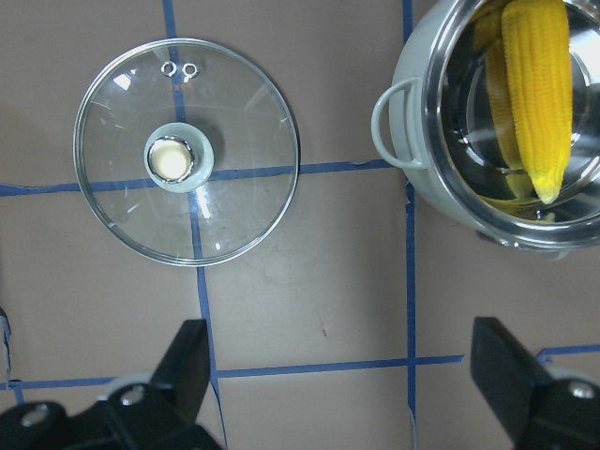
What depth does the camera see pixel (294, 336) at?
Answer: 20.2 in
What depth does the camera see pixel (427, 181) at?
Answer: 14.6 in
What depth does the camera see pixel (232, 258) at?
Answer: 19.0 in
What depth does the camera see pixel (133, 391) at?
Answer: 3.9 in
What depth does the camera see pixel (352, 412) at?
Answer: 21.1 in
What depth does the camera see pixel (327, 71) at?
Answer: 17.8 in
